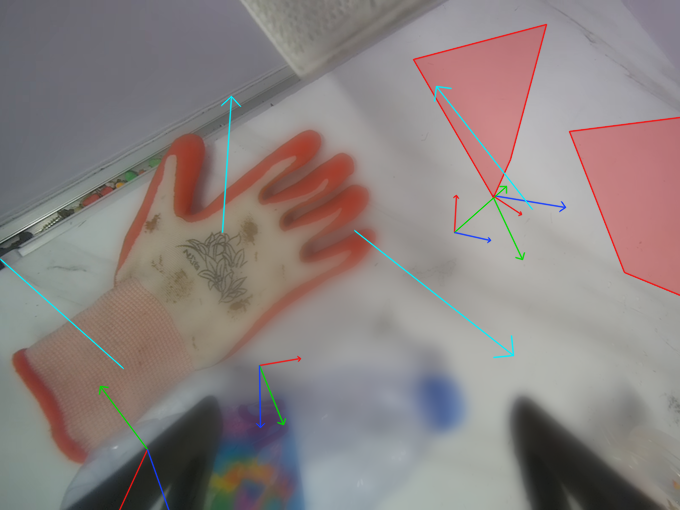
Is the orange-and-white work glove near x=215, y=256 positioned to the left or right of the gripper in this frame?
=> left
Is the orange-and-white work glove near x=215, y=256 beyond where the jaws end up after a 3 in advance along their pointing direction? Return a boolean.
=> true
